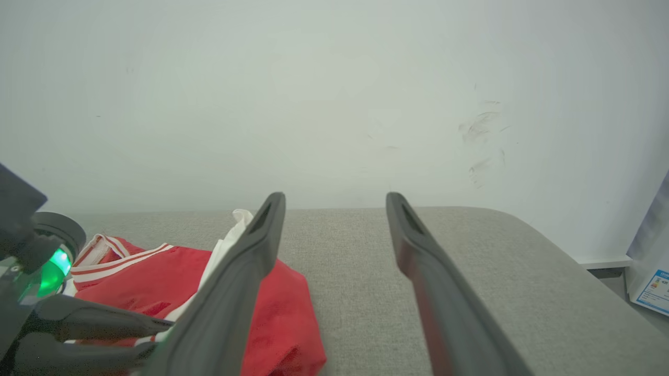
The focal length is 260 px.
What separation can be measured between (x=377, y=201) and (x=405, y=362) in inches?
16.90

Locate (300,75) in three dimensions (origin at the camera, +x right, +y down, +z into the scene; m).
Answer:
(-0.066, -0.223, 0.515)

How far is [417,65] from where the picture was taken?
50.5 centimetres

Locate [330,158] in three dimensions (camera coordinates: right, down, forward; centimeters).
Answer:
(-0.6, -6.1, 57.9)

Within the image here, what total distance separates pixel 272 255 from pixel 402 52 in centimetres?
52.4

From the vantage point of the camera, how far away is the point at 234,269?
73mm

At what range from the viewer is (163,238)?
0.36 metres

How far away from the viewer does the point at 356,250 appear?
1.086ft

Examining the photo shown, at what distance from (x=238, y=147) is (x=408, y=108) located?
0.38 m

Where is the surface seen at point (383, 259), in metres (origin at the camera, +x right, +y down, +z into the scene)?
(0.063, 0.092, 0.315)

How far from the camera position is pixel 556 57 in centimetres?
49.6

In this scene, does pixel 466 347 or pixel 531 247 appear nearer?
pixel 466 347

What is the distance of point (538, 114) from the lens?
539 millimetres

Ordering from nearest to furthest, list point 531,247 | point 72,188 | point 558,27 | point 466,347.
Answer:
1. point 466,347
2. point 531,247
3. point 558,27
4. point 72,188

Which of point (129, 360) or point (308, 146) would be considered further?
point (308, 146)

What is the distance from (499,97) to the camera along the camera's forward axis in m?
0.53

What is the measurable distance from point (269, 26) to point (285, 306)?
1.633 ft

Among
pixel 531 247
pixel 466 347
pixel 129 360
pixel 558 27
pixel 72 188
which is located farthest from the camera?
pixel 72 188

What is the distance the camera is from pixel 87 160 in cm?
58.2

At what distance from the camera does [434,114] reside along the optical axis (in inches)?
21.28

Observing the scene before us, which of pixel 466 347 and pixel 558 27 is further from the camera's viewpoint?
pixel 558 27

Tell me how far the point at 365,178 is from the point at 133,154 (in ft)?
1.77

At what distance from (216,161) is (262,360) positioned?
1.644 ft
